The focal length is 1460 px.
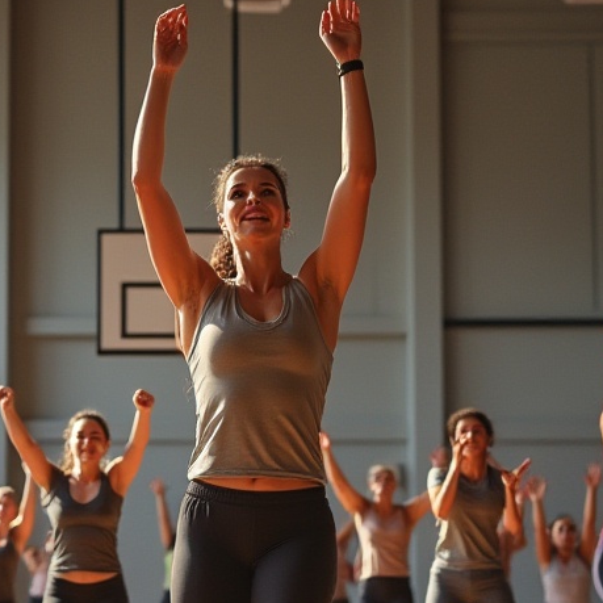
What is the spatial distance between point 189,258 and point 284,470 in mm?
520

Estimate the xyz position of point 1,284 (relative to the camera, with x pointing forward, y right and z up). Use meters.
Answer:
(14.01, -2.87, 0.16)

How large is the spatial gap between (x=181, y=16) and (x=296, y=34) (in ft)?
38.3

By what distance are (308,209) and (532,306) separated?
2.41 metres

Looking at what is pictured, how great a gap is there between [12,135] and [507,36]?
16.3ft

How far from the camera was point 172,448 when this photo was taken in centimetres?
1410

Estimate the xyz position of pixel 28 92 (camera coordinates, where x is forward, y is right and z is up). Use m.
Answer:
(14.54, -2.69, 2.04)

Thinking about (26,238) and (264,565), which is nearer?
(264,565)

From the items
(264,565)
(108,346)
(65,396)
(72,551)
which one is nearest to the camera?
(264,565)

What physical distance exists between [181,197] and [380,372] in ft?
8.50

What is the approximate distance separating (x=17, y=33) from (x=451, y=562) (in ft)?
32.6

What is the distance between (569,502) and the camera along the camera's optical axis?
14036 millimetres

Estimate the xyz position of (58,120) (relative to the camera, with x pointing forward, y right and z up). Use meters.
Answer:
(14.51, -2.39, 1.77)

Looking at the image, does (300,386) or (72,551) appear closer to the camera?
(300,386)

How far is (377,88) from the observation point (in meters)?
14.6

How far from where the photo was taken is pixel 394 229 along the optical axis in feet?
47.7

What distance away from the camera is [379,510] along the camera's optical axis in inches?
332

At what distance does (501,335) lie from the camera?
14322 mm

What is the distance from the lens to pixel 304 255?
47.3 feet

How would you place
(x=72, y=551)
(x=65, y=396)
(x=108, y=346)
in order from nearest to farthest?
(x=72, y=551) < (x=108, y=346) < (x=65, y=396)

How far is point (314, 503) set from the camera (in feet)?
10.3

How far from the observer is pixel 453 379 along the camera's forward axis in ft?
46.7

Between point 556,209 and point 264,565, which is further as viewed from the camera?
point 556,209
